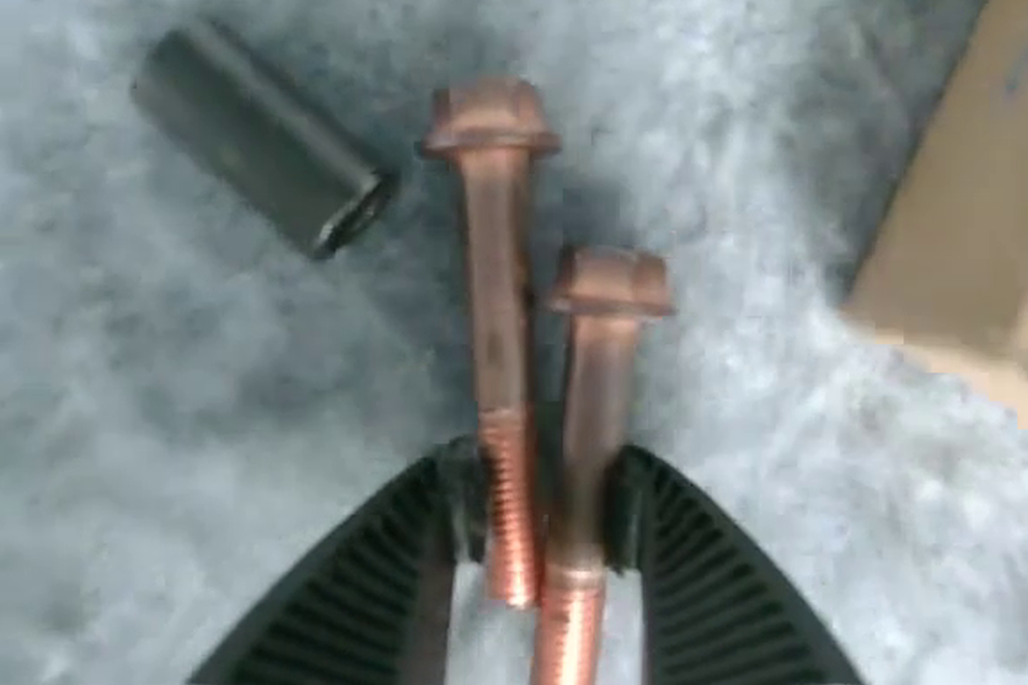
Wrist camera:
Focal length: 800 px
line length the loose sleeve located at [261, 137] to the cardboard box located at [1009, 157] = 10 cm
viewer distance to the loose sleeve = 11 cm
